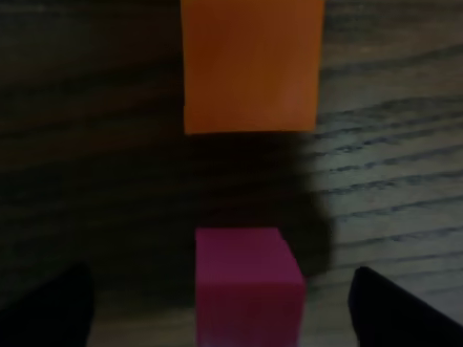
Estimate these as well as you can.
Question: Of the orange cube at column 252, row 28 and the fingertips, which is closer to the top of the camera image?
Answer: the orange cube at column 252, row 28

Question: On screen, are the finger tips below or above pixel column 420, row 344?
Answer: above

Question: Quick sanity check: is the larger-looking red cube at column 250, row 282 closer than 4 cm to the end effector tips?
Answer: yep

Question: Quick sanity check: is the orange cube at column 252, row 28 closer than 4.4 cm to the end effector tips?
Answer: nope

